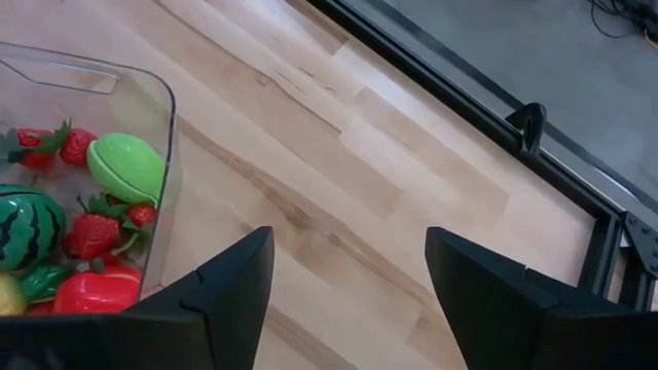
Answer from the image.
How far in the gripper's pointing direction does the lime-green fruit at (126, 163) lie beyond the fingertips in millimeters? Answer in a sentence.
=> The approach depth from the fingertips to the lime-green fruit at (126, 163) is about 161mm.
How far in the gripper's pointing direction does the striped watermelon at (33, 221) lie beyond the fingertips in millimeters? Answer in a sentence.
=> The approach depth from the fingertips to the striped watermelon at (33, 221) is about 111mm.
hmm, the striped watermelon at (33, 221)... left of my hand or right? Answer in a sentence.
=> With the gripper as reference, the striped watermelon at (33, 221) sits to the left.
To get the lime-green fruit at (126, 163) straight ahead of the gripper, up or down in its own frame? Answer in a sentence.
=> In gripper coordinates, pointing straight at the lime-green fruit at (126, 163) requires the gripper to move down.
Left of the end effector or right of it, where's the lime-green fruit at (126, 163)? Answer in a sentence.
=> Relative to my fingers, the lime-green fruit at (126, 163) is on my left.
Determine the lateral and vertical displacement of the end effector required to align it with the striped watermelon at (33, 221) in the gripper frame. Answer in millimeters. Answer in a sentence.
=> To line the gripper up with the striped watermelon at (33, 221) in its own frame, it should move 217mm left and 51mm down.
